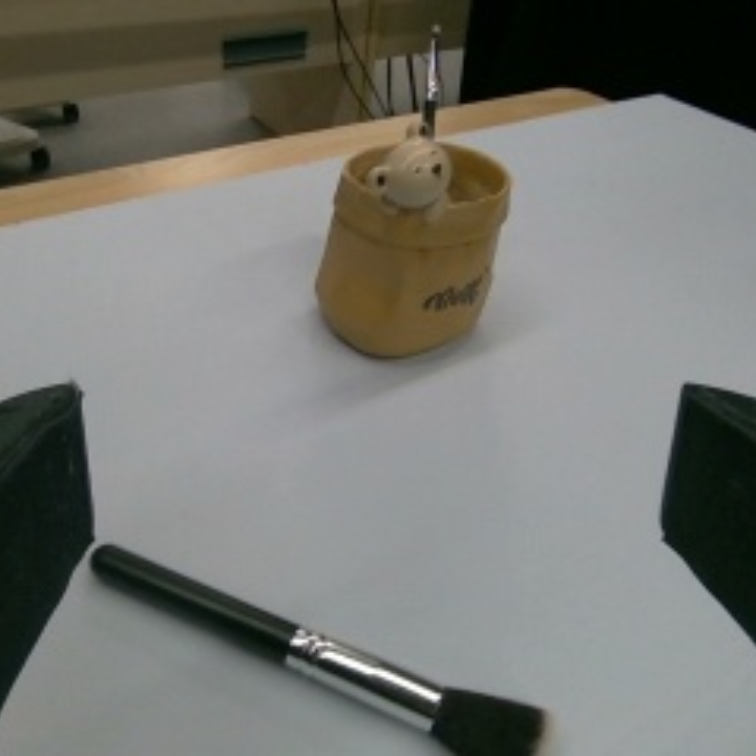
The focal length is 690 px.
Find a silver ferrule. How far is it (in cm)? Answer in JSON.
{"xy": [326, 659], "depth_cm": 20.1}
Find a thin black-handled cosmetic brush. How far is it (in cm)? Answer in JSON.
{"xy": [483, 726], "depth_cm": 18.7}
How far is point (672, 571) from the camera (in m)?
0.24
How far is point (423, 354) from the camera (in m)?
0.33
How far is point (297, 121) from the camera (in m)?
1.99
